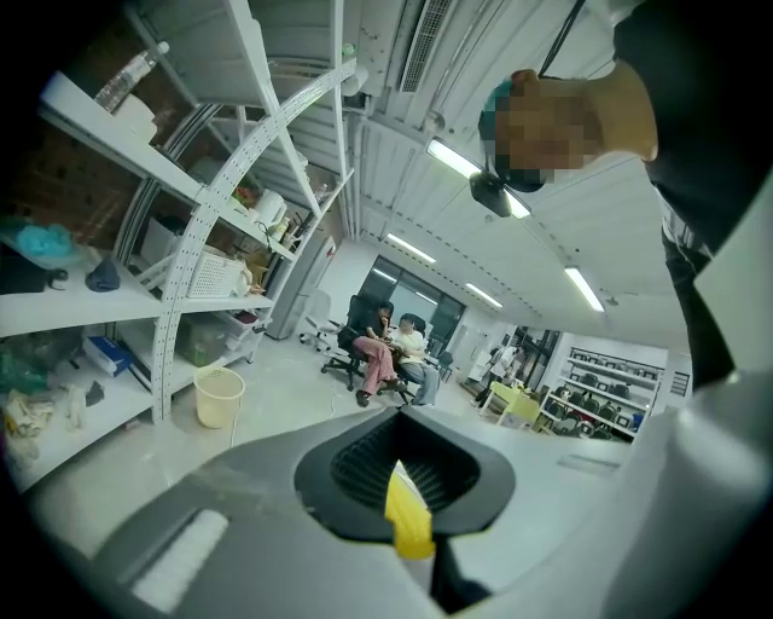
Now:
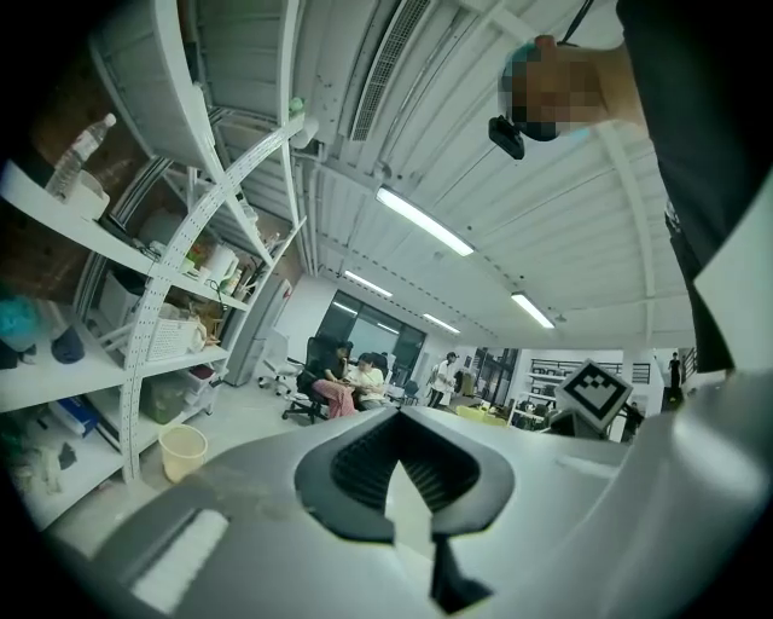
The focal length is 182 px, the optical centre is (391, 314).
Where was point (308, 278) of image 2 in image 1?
[350, 242]
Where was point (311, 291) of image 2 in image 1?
[352, 255]
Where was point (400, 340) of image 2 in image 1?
[438, 310]
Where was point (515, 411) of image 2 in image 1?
[549, 396]
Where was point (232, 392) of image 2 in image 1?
[273, 344]
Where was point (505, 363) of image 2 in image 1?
[543, 347]
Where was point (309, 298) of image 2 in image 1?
[351, 261]
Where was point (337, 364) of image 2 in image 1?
[378, 324]
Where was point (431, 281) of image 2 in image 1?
[478, 248]
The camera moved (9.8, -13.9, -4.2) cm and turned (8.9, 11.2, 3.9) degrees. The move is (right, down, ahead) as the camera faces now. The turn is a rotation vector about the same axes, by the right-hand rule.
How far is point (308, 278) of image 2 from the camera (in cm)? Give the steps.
Same point in image 1: (350, 242)
Lens distortion: small
With the camera's turn undone = (350, 242) rotated by (-8.9, -11.2, -3.9) degrees = (309, 274)
Parallax in y = 274 - 278 = -4 px, too small to triangulate
Depth ≈ 462.3 cm
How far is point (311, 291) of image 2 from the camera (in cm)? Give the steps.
Same point in image 1: (352, 255)
Lens distortion: small
With the camera's turn undone = (352, 255) rotated by (-8.9, -11.2, -3.9) degrees = (312, 286)
Parallax in y = 286 - 291 = -5 px, too small to triangulate
Depth ≈ 458.6 cm
